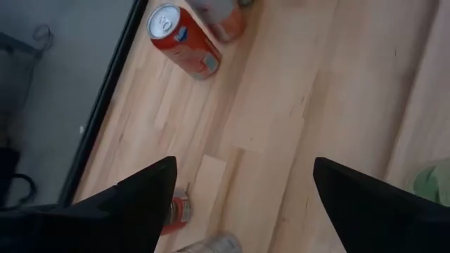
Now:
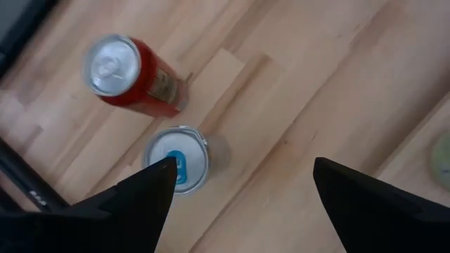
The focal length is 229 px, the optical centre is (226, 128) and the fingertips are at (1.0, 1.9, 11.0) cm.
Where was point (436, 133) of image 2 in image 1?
[406, 173]
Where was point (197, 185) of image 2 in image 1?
out of view
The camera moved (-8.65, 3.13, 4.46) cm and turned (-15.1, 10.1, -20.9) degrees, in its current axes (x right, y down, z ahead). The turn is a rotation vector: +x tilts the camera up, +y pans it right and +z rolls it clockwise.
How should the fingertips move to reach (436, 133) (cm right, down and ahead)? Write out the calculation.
Same point in image 1: (406, 173)
Lens distortion: small
Corrected for the turn = (406, 173) rotated by (15.1, -10.1, 20.9) degrees = (330, 157)
Shift in x = 330 - 436 = -106 px
Pixels from centre = 330 - 226 = 104 px
Depth = (focal length * move right - pixels from centre * move ahead) / shift = (229 * (-8.65) - 104 * 4.46) / (-106) = (-1980.85 - 463.84) / (-106) = -2444.69 / (-106) = 23.1 cm
Right of the camera ≈ 21.6 cm
Down from the camera ≈ 0.5 cm
Offset = (right, down, depth) - fingertips = (21.6, 0.5, 23.1) - (1.0, 1.9, 11.0) = (20.6, -1.4, 12.1) cm
Between the fingers? no
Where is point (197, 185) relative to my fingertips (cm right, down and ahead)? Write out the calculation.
Same point in image 1: out of view, so can't triangulate
Depth ≈ 16.5 cm
Right of the camera = (x - centre x) * depth / focal length = (197 - 226) * 16.5 / 229 = -2.1 cm
Down from the camera = (y - centre y) * depth / focal length = (185 - 128) * 16.5 / 229 = 4.1 cm
Offset = (right, down, depth) - fingertips = (-2.1, 4.1, 16.5) - (1.0, 1.9, 11.0) = (-3.1, 2.2, 5.5) cm
Between the fingers? no
